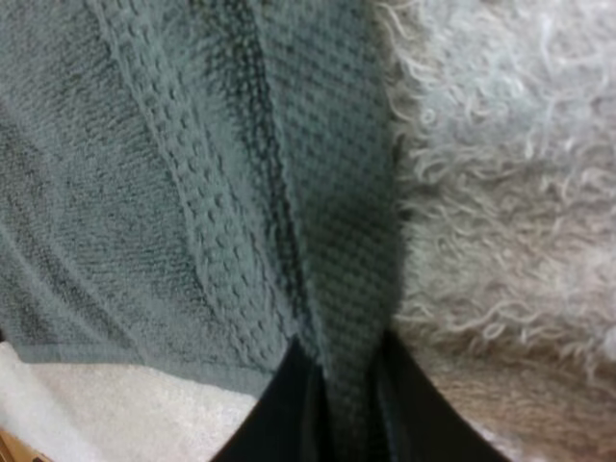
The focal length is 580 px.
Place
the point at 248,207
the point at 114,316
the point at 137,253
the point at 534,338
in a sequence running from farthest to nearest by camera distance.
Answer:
1. the point at 114,316
2. the point at 137,253
3. the point at 248,207
4. the point at 534,338

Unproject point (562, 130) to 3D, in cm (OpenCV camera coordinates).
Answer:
(3.3, -1.5, 7.9)

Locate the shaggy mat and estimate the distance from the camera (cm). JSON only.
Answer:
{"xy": [500, 192], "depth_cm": 8.9}

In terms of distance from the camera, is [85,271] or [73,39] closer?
[73,39]

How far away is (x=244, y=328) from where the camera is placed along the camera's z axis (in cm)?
15.3

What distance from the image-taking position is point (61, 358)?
0.298 metres

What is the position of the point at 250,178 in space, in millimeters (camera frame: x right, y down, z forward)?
(-13, -13, 119)

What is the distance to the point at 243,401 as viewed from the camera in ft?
0.616

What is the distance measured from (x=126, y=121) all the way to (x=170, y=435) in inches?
5.49

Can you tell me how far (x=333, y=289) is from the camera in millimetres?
105

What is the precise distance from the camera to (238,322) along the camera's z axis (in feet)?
0.510

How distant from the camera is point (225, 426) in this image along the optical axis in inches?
8.17

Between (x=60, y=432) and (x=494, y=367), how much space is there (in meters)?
0.340

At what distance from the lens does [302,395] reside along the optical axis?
0.089 m

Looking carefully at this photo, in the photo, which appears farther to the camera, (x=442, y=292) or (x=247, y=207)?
(x=247, y=207)

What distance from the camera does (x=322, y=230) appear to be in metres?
0.104

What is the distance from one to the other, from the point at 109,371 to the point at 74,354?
2.6 cm

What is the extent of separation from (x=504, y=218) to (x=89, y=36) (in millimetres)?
109
